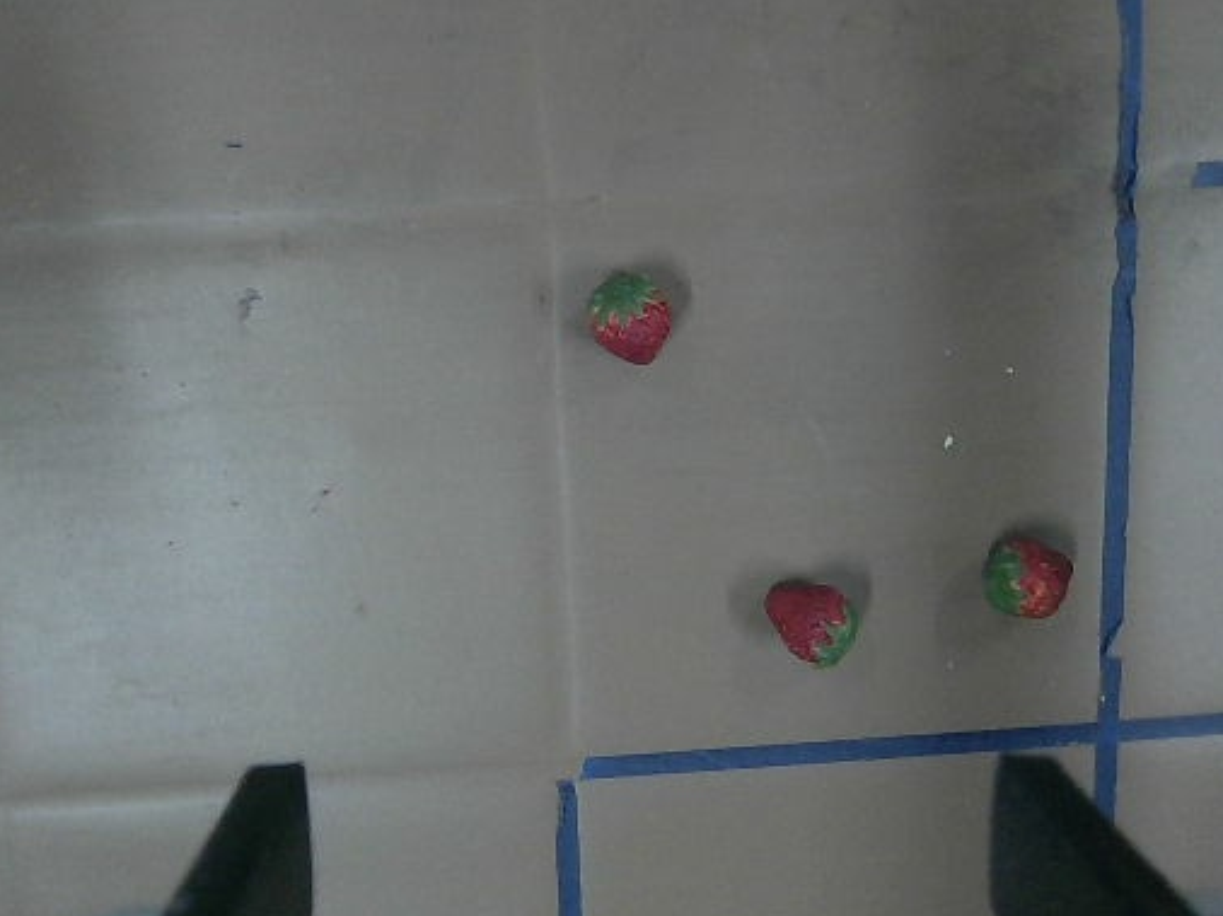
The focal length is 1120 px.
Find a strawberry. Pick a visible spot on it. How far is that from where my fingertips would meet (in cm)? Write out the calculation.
Where the fingertips would meet: at (644, 789), depth ≈ 16.0 cm
Strawberry: at (629, 308), depth ≈ 42.9 cm
Ahead = object depth - fingertip depth = 42.9 - 16.0 = 26.9 cm
Right of the fingertips ≈ 1.5 cm
Down from the fingertips ≈ -8.7 cm
Total distance = sqrt(ahead^2 + right^2 + down^2) = sqrt(26.9^2 + 1.5^2 + (-8.7)^2) = 28.3 cm
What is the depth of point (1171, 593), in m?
0.483
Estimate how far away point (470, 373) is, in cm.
45.4
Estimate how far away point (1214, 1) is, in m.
0.440
